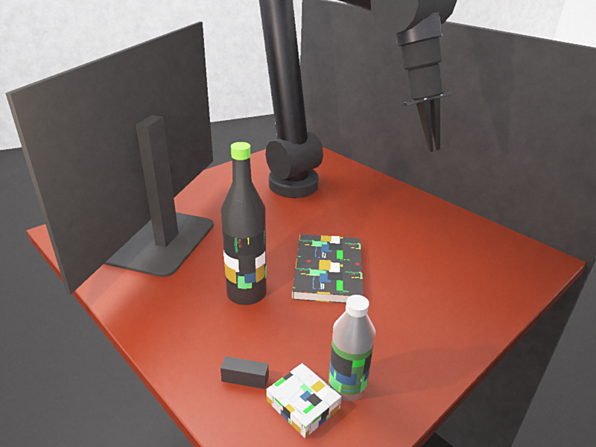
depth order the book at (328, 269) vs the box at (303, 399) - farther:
the book
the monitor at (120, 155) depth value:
850 millimeters
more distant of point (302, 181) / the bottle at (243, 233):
point (302, 181)
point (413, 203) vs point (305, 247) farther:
point (413, 203)
